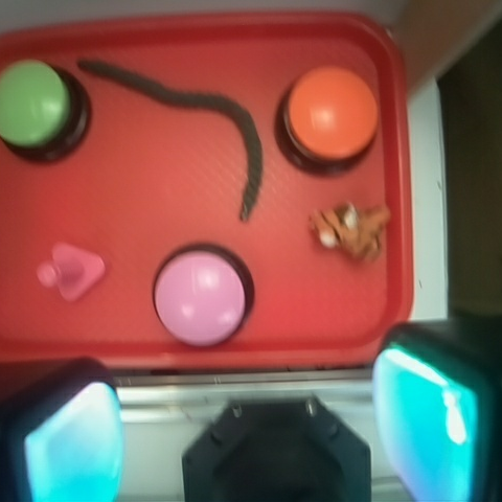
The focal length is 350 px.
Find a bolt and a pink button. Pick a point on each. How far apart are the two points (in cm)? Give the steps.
Bolt: at (69, 273), depth ≈ 27.2 cm
Pink button: at (199, 296), depth ≈ 26.1 cm
Gap across the image ≈ 10.7 cm
Depth gap = 27.2 - 26.1 = 1.1 cm
Straight-line distance = √(gap across the image² + depth gap²) = √(10.7² + 1.1²) = 10.8 cm
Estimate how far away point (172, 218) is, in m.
0.297
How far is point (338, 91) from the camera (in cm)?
26.6
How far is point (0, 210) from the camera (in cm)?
29.6
